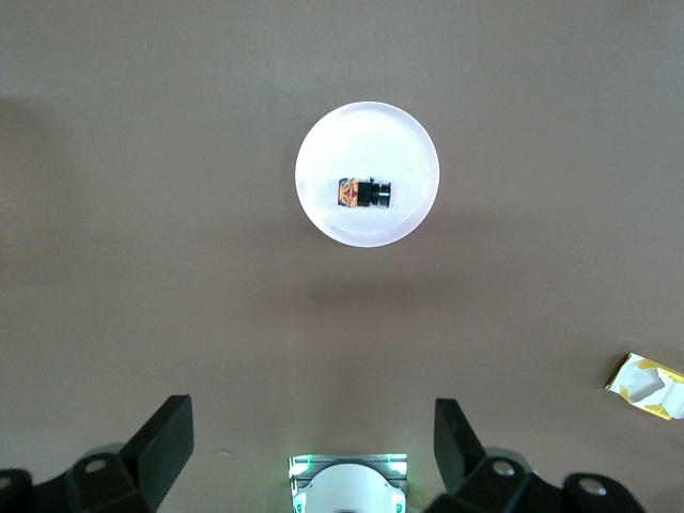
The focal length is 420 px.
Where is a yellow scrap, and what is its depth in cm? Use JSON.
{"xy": [646, 384], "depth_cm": 60.9}
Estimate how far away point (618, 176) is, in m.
0.54
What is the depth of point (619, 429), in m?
0.65
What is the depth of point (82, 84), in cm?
52.2
